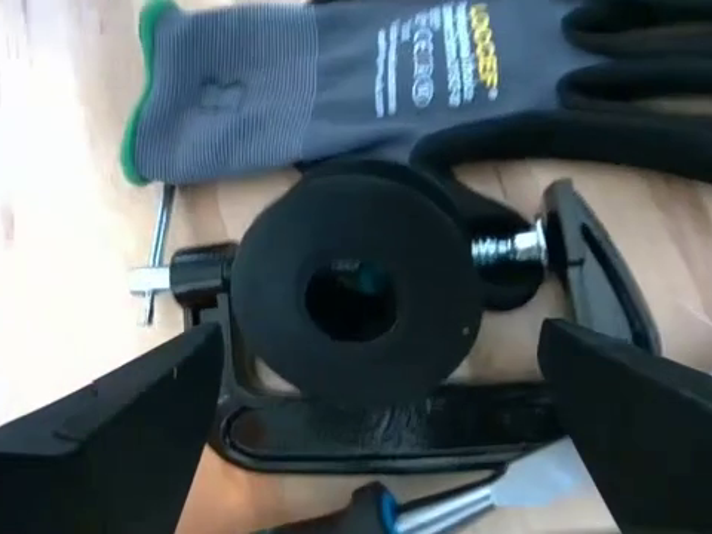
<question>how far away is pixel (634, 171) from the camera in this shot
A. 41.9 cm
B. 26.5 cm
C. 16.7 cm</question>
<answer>C.</answer>
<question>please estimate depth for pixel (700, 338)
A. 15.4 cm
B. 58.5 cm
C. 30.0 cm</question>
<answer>A.</answer>
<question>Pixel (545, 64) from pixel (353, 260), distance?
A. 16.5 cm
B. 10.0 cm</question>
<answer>B.</answer>
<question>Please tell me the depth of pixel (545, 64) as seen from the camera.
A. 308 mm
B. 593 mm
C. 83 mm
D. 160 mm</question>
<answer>D.</answer>
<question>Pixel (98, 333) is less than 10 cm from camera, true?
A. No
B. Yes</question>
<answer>A.</answer>
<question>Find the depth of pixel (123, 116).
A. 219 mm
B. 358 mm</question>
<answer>A.</answer>
